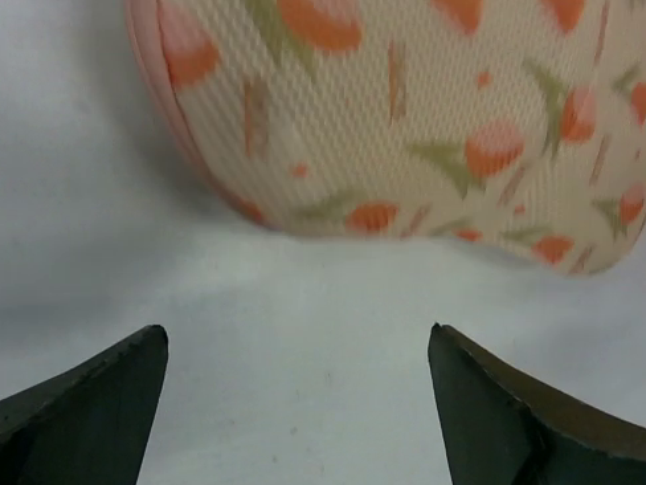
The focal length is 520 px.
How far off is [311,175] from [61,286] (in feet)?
0.309

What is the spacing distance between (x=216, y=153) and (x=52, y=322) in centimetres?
8.6

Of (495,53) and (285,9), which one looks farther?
(495,53)

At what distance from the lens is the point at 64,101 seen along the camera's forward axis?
164mm

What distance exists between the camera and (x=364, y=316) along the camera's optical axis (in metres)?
0.248

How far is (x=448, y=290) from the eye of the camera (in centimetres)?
27.4

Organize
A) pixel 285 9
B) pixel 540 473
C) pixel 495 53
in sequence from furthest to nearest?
pixel 495 53
pixel 285 9
pixel 540 473

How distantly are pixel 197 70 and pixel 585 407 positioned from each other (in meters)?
0.117

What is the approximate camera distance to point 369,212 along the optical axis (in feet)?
0.568

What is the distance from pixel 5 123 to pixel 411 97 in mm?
125

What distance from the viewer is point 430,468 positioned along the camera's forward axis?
0.982 ft

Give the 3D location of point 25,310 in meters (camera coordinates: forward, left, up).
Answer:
(0.171, 0.098, -0.023)

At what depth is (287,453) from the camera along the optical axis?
0.241 metres

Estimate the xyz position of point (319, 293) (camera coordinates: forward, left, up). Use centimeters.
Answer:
(23.1, 0.1, -2.3)

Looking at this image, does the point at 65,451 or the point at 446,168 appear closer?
the point at 65,451

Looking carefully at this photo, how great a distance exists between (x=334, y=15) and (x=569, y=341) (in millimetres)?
293

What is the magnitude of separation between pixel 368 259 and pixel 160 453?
0.397 ft

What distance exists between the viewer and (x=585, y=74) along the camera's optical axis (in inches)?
7.91

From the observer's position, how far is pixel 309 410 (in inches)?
9.53

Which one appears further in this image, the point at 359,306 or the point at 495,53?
the point at 359,306

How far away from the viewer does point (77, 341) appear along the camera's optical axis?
0.596ft

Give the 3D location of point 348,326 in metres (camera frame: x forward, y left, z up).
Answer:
(0.244, -0.012, -0.040)

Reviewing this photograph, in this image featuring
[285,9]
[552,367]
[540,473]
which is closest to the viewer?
[540,473]
